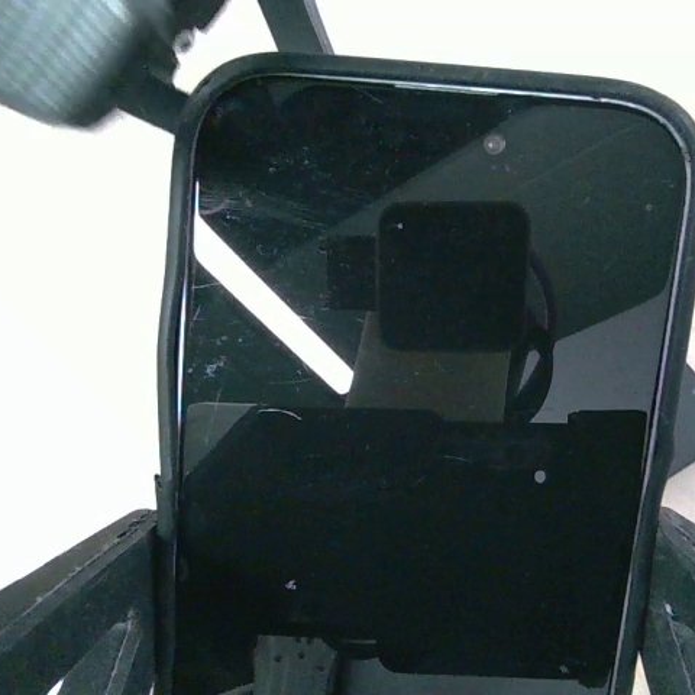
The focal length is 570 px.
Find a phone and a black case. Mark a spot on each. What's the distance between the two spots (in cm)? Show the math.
Phone: at (432, 267), depth ≈ 8.0 cm
Black case: at (600, 90), depth ≈ 7.6 cm
Offset across the image ≈ 3.2 cm
Depth offset = 8.0 - 7.6 = 0.4 cm
Straight-line distance = sqrt(offset across the image^2 + depth offset^2) = sqrt(3.2^2 + 0.4^2) = 3.2 cm
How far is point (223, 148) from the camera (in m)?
0.078
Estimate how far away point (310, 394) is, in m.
0.082
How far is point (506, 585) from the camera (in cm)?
8.4
